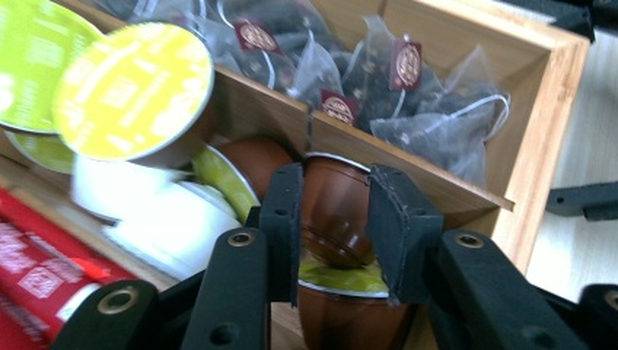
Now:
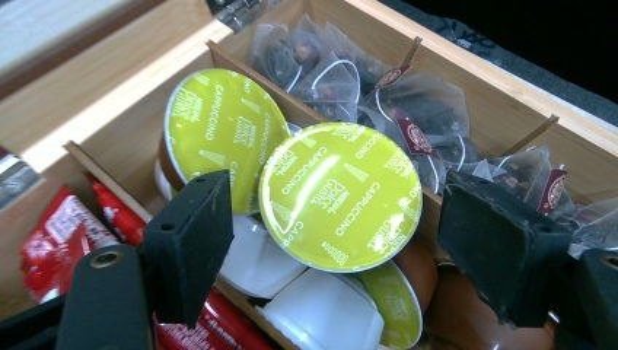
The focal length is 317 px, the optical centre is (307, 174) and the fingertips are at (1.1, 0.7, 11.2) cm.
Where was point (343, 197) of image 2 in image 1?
[131, 91]
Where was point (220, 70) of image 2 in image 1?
out of view
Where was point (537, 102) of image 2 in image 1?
out of view
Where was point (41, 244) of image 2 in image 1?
out of view
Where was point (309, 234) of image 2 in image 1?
[96, 131]
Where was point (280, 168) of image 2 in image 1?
[75, 78]
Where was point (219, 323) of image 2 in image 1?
[39, 236]
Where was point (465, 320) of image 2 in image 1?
[318, 204]
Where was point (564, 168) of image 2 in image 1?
[412, 39]
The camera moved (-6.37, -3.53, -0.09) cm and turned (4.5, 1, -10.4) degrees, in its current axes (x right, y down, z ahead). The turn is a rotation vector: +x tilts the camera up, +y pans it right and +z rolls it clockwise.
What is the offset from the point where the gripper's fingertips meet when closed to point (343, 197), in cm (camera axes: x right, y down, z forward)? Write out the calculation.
In image 1: (131, 91)
Lens distortion: small
Corrected for the turn = (131, 91) rotated by (-4.5, -1, 10.4) degrees = (143, 86)
Parallax in x = 143 - 343 = -200 px
Pixels from centre = 143 - 307 = -164 px
Depth = (focal length * move right - pixels from centre * move ahead) / parallax = (317 * (-6.37) - (-164) * (-0.09)) / (-200) = (-2019.29 - 14.76) / (-200) = -2034.05 / (-200) = 10.2 cm
Right of the camera = (x - centre x) * depth / focal length = (343 - 307) * 10.2 / 317 = 1.2 cm
Down from the camera = (y - centre y) * depth / focal length = (197 - 174) * 10.2 / 317 = 0.7 cm
From the fingertips = (right, down, depth) - fingertips = (1.2, 0.7, 10.2) - (1.1, 0.7, 11.2) = (0.1, 0.0, -1.0) cm
Between the fingers? yes
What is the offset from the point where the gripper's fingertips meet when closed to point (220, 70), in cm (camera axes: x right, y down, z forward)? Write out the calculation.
In image 1: out of view, so can't triangulate
Estimated depth ≈ 11.5 cm
Right of the camera = (x - centre x) * depth / focal length = (220 - 307) * 11.5 / 317 = -3.2 cm
Down from the camera = (y - centre y) * depth / focal length = (70 - 174) * 11.5 / 317 = -3.8 cm
From the fingertips = (right, down, depth) - fingertips = (-3.2, -3.8, 11.5) - (1.1, 0.7, 11.2) = (-4.3, -4.5, 0.3) cm
Between the fingers? no
